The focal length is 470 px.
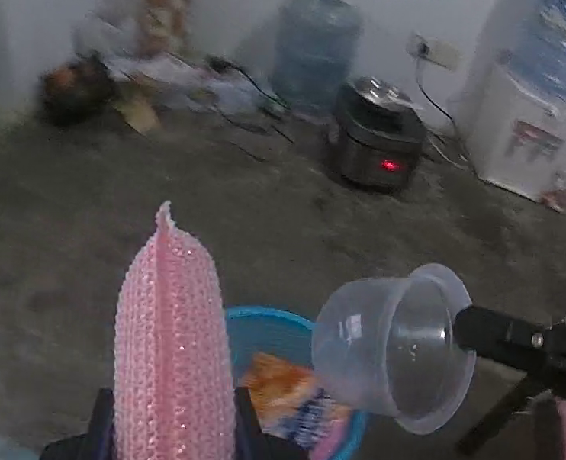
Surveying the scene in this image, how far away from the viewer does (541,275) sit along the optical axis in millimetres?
1233

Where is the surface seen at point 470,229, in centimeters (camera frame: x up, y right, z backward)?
(1.6, 54.9, -129.3)

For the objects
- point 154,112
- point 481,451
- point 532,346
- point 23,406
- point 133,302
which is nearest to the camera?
point 133,302

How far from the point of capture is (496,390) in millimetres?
897

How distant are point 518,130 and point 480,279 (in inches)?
23.32

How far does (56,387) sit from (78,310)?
167 millimetres

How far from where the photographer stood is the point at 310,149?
1385 millimetres

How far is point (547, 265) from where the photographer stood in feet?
4.216

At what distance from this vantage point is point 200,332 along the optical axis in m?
0.105

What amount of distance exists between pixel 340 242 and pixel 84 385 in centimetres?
66.0

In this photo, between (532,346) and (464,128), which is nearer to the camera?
(532,346)

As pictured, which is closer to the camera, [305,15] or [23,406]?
[23,406]

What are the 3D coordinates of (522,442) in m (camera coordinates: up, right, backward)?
(-0.402, 0.527, -0.815)

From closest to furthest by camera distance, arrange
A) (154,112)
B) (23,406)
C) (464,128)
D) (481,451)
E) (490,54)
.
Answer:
(23,406)
(481,451)
(154,112)
(490,54)
(464,128)

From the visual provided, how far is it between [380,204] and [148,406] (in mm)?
1214

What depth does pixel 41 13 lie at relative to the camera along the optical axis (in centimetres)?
120.8

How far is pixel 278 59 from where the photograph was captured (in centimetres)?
151.5

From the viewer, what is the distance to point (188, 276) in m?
0.112

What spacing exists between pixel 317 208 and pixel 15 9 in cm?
100.7

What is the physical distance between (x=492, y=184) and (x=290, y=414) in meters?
1.255

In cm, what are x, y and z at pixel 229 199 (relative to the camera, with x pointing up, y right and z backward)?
(7.4, -12.8, -113.1)

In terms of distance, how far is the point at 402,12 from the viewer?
1449mm

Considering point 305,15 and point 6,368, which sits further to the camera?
point 305,15
